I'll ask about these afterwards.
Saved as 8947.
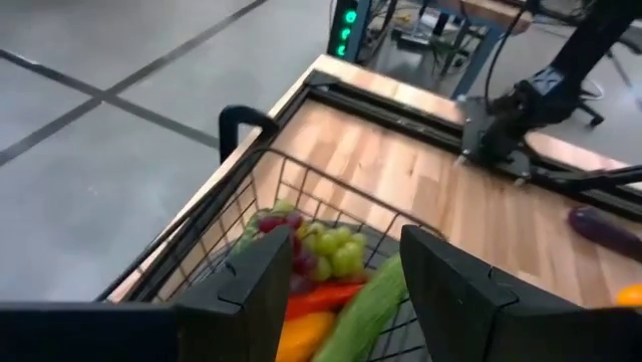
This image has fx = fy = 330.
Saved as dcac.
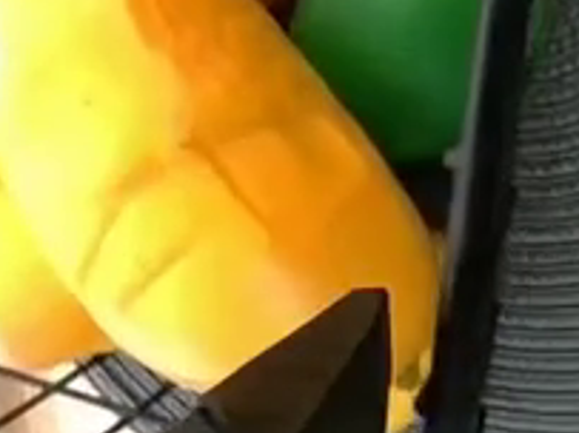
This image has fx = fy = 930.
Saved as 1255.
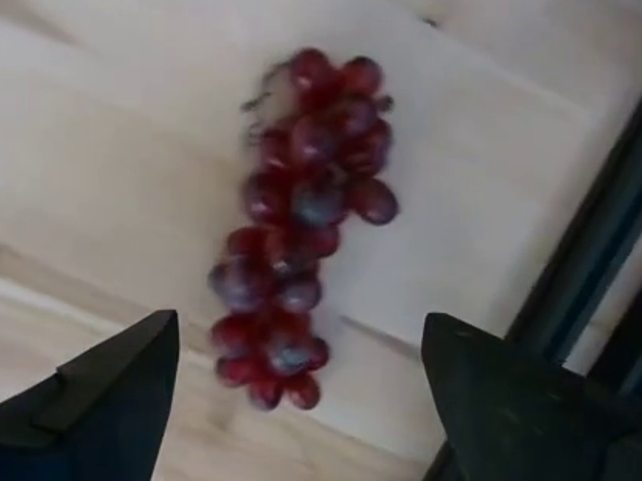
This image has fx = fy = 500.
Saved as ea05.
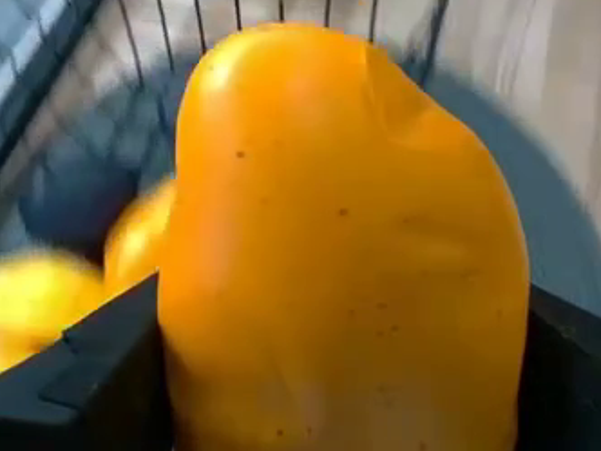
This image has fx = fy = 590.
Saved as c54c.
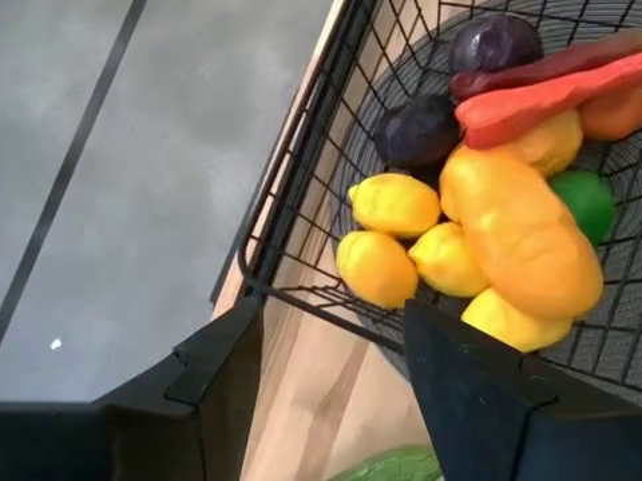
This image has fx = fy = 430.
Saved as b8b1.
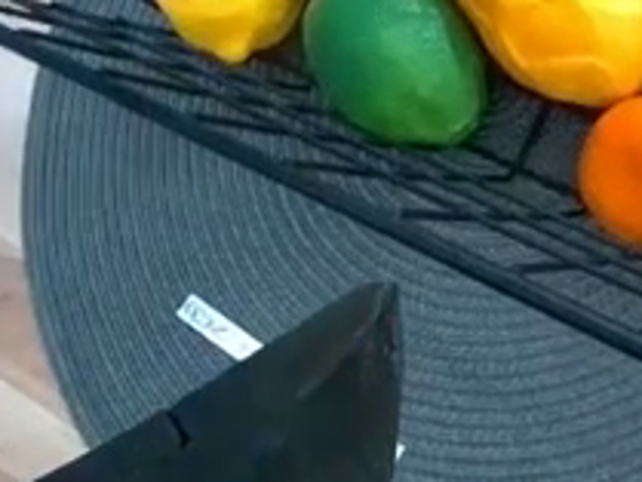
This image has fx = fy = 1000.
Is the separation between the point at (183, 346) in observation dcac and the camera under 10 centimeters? no
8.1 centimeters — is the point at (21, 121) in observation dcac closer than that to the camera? no
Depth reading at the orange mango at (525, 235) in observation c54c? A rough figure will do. About 25 centimeters.
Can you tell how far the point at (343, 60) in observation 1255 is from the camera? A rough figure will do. Depth: 21 centimeters.
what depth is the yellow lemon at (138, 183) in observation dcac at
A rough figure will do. Roughly 16 centimeters.
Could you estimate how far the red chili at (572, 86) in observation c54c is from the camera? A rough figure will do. 27 centimeters from the camera.
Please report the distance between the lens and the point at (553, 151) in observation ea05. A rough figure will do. 36 centimeters or so.
